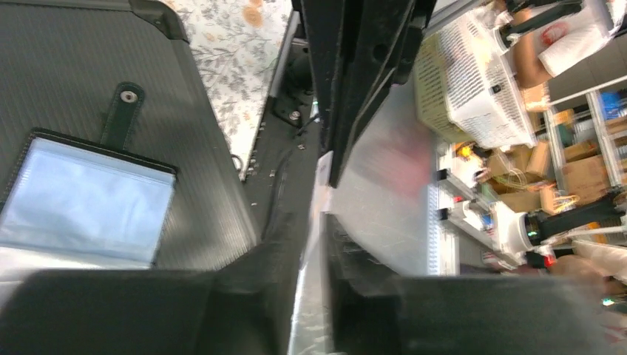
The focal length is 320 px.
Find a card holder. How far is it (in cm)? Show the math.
Pixel: (88, 192)
Edge pixels: (71, 257), (102, 146)
Span in pixels = sqrt((102 - 71)**2 + (257 - 146)**2) = 115 px
Physical span ~ 8.5 cm
Distance = focal length * physical span / span in pixels = 320 * 8.5 / 115 = 23.7 cm
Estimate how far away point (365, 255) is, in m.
0.093
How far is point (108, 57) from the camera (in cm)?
27.4
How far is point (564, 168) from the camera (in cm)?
350.0
